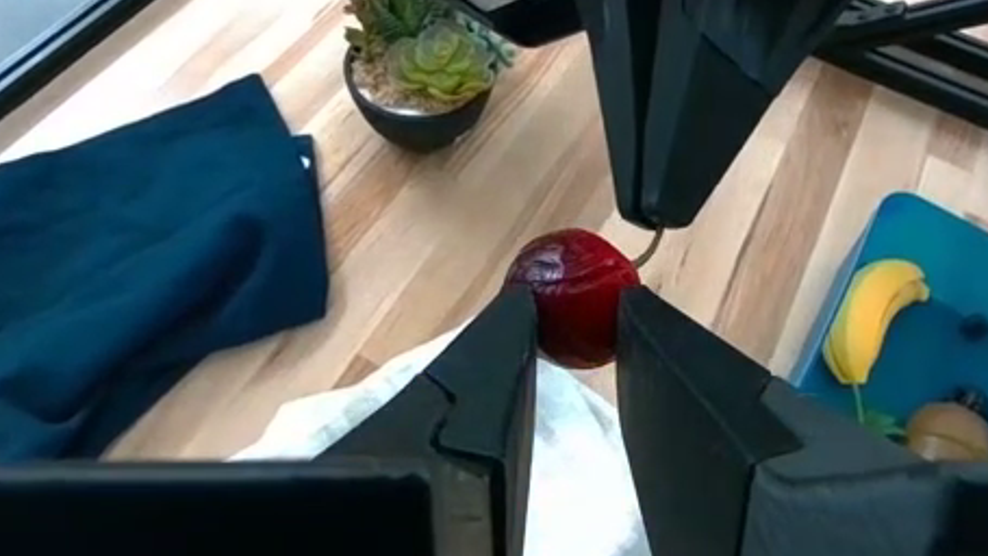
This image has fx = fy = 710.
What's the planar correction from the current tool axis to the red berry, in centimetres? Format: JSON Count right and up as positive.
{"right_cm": -0.2, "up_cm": 0.6}
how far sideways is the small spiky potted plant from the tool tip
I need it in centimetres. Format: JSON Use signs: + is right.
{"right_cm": -8.2}
